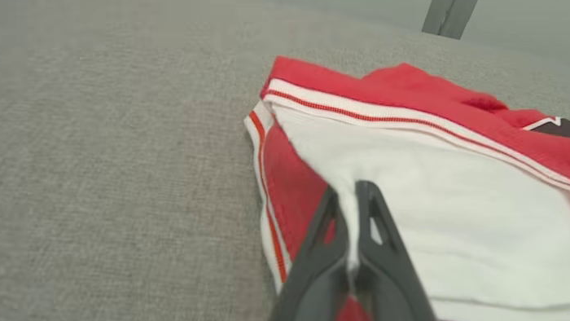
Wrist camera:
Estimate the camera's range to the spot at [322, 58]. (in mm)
~296 millimeters
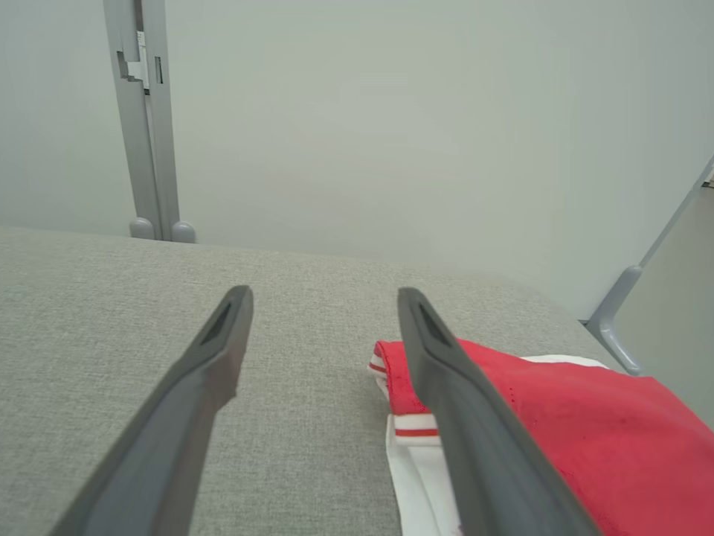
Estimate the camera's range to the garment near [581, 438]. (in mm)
~175 millimeters
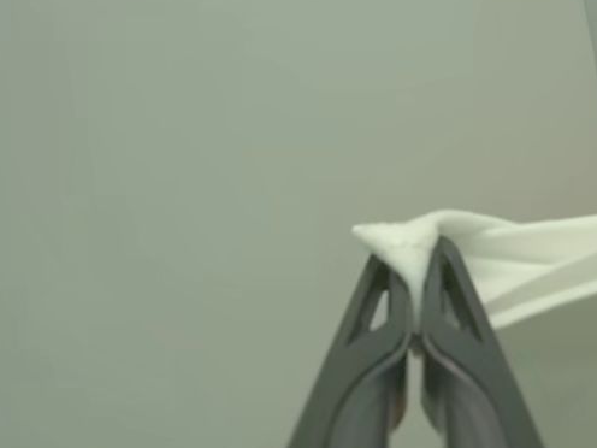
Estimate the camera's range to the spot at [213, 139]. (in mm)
~491 millimeters
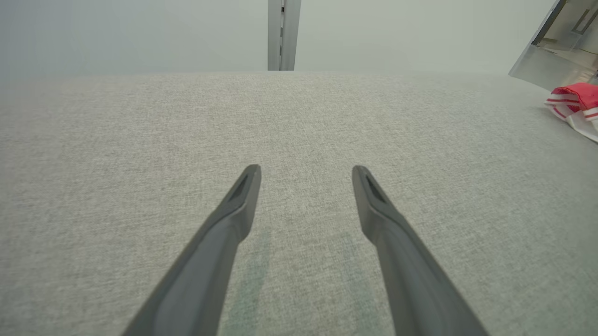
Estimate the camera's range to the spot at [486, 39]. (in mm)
~756 millimeters
